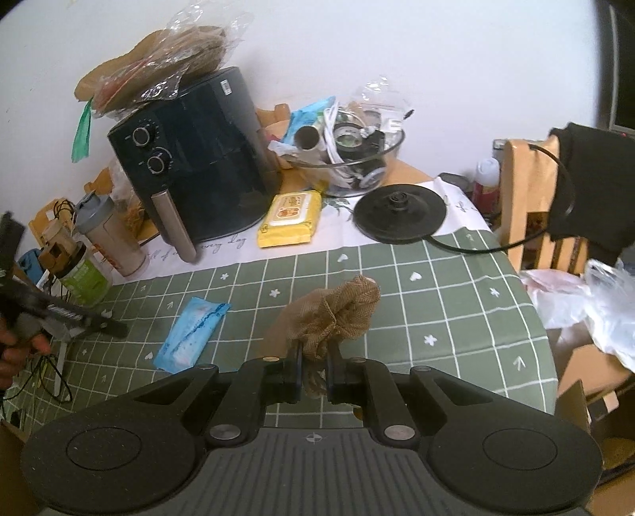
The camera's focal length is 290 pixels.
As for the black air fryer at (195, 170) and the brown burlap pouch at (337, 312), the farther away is the black air fryer.
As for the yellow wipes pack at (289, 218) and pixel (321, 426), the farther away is the yellow wipes pack at (289, 218).
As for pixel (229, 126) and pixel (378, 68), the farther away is pixel (378, 68).
